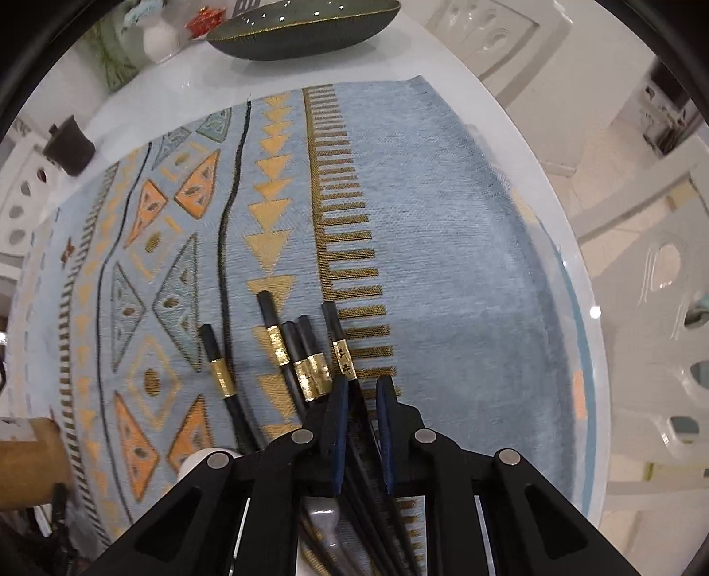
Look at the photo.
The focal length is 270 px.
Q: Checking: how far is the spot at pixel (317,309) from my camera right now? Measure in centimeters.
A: 14.2cm from the camera.
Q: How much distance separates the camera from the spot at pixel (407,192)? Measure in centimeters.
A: 15.8cm.
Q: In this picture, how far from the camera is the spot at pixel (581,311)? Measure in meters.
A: 0.142m or so.
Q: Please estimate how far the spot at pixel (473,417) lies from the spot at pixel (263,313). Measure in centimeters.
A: My estimate is 12.3cm.
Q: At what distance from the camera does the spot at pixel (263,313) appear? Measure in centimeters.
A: I'd say 14.0cm.
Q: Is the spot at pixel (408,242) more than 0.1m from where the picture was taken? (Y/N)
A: Y.
